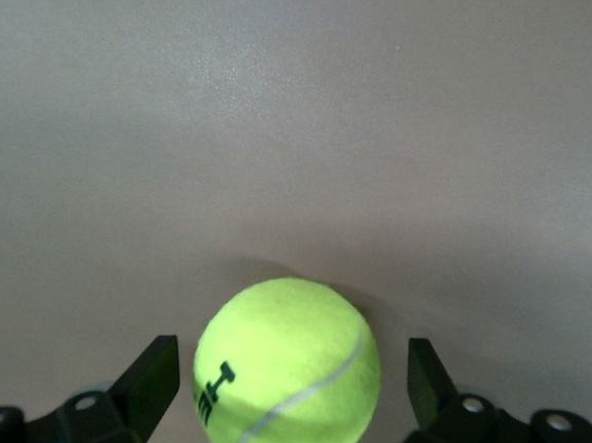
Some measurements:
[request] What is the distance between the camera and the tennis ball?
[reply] ~0.121 m
